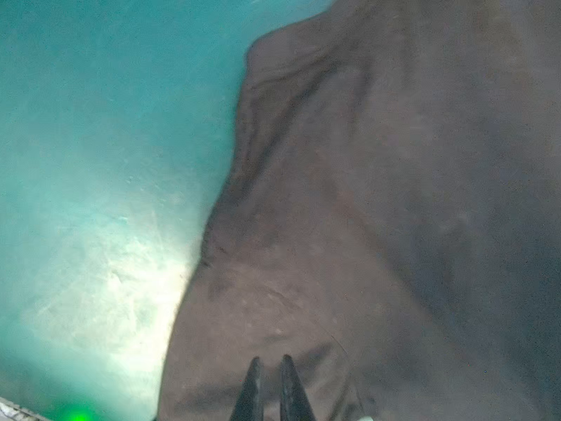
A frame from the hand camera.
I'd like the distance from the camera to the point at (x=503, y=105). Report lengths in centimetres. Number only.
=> 21.5
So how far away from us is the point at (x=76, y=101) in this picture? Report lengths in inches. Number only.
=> 5.3
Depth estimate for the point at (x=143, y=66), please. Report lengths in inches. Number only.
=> 5.6
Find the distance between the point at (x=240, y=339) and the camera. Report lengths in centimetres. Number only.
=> 17.8
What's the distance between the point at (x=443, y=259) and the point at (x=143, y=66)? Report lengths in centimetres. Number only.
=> 27.5
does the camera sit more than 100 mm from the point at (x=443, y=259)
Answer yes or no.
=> Yes
